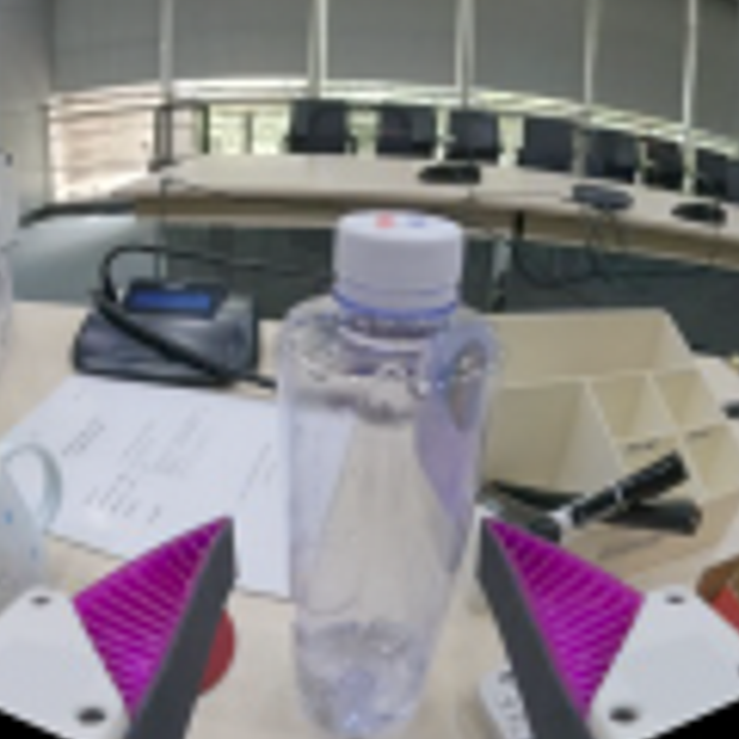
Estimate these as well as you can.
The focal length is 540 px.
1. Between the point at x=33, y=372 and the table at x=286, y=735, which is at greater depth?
The point at x=33, y=372
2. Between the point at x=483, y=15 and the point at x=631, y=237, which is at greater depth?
The point at x=483, y=15
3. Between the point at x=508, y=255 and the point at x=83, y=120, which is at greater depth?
The point at x=83, y=120
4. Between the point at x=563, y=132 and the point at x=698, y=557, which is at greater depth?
The point at x=563, y=132
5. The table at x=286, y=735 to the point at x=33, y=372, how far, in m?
Approximately 0.46 meters
